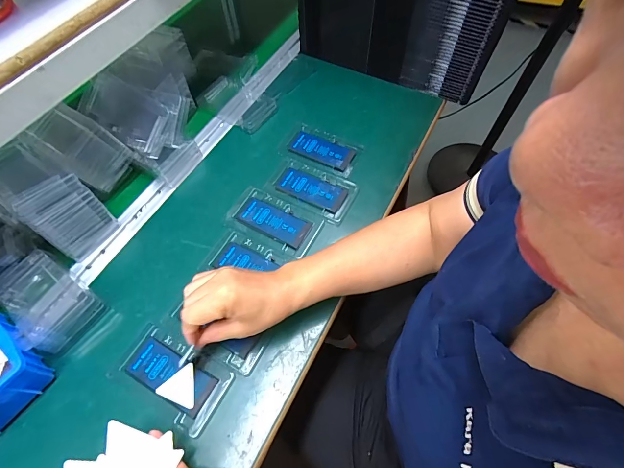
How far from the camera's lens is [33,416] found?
373mm

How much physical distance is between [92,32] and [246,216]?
0.868 feet

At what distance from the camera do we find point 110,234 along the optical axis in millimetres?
485

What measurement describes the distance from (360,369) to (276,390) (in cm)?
19.9

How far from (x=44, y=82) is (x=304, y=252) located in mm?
336

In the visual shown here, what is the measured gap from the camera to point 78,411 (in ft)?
1.238

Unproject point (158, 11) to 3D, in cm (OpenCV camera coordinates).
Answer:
(-19.3, -28.1, 43.4)

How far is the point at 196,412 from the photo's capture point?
368mm

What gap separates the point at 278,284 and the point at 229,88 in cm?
42.3

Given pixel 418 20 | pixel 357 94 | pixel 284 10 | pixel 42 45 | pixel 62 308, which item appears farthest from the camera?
pixel 284 10

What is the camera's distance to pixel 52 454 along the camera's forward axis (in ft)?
1.176

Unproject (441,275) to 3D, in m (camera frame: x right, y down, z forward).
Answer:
(0.130, 0.042, 0.346)

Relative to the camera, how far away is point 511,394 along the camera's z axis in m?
0.177

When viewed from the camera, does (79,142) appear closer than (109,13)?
No

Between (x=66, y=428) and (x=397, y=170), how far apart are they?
52.8 centimetres

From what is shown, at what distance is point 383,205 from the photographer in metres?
0.500

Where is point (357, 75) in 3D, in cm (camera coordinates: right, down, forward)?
(8.5, -29.8, 64.7)

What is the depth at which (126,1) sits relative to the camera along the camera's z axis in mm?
388

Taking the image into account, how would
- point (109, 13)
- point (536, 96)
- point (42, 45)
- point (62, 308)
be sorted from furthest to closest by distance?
point (536, 96), point (62, 308), point (109, 13), point (42, 45)

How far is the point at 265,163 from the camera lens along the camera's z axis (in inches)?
21.13

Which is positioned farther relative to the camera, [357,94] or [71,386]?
[357,94]

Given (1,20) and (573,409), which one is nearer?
(573,409)

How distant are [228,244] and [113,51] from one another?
0.261 m
